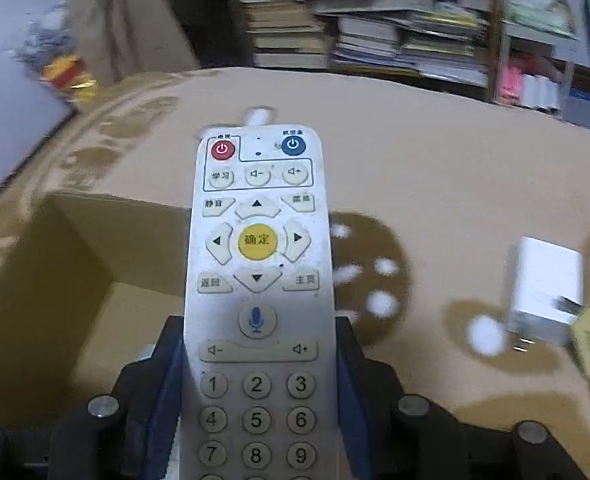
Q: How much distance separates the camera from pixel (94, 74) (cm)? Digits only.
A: 99.5
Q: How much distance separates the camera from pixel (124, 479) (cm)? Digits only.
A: 6.1
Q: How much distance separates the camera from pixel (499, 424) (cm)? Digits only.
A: 21.4
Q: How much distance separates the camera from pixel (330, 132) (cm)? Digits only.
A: 38.6
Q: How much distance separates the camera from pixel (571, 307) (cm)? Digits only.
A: 22.1
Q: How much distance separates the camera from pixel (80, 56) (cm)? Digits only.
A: 95.2
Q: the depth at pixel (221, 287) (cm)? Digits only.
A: 11.1
